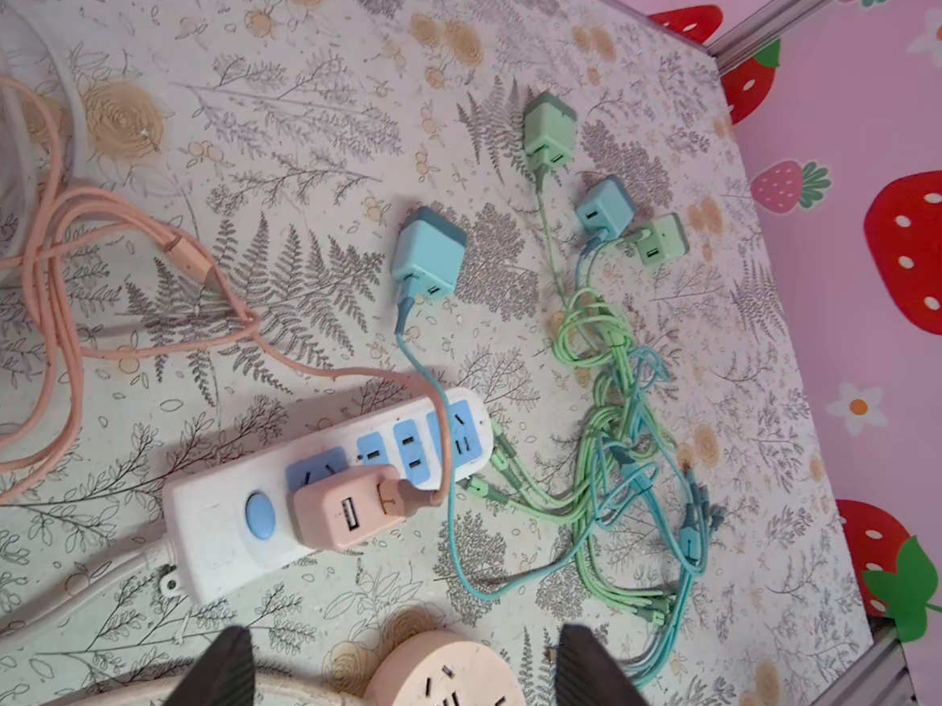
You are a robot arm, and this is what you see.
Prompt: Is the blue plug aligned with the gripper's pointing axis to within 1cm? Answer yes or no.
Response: no

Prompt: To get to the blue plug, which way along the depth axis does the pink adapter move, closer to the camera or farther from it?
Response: farther

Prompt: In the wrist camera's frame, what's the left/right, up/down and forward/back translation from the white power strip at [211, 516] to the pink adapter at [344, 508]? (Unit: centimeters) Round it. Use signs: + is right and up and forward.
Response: [6, 1, -1]

